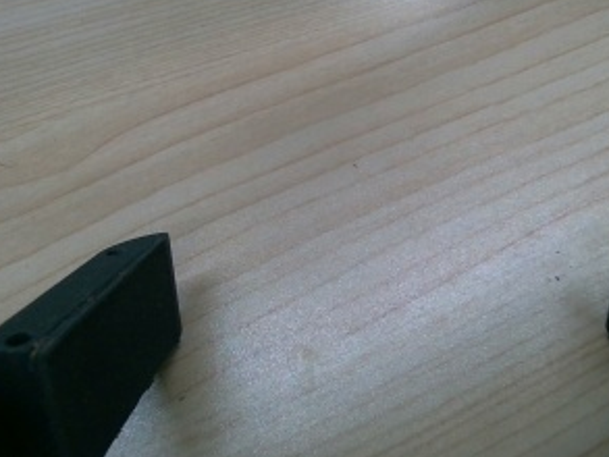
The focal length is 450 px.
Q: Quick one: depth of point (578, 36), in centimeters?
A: The camera is 17.0cm from point (578, 36).
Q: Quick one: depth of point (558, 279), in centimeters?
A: The camera is 12.8cm from point (558, 279).
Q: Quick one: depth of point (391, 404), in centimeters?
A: The camera is 11.8cm from point (391, 404).
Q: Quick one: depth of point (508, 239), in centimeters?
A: The camera is 13.5cm from point (508, 239).
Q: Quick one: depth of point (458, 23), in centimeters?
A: The camera is 17.8cm from point (458, 23).
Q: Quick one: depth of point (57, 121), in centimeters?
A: The camera is 17.1cm from point (57, 121).
